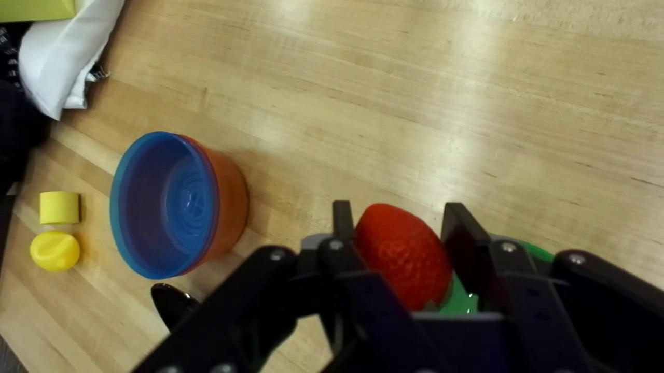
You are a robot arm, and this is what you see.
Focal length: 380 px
Depth reading at the white cloth at x=63, y=57?
42cm
Depth reading at the point at x=392, y=146?
28cm
What's the 3D distance the blue bowl at x=119, y=207 to the orange bowl at x=233, y=199?
11cm
For my depth test, please say which of the blue bowl at x=119, y=207 and the point at x=364, y=65 is the farther object.
the blue bowl at x=119, y=207
Quick one: the point at x=457, y=176 nearer the lens than the point at x=160, y=173?
yes
